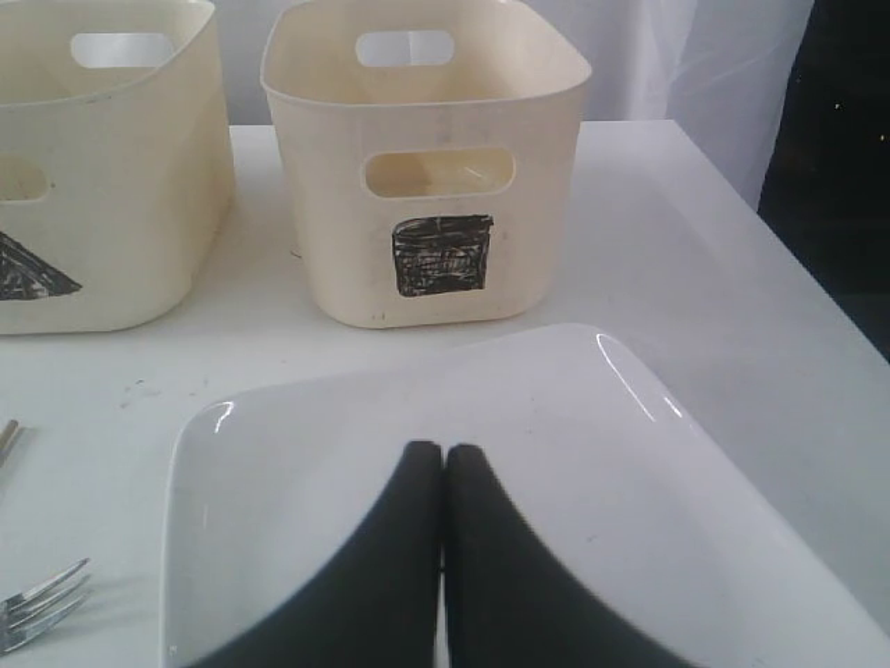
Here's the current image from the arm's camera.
- end effector tip to the white plate located at (556, 404) distance: 26.1 centimetres
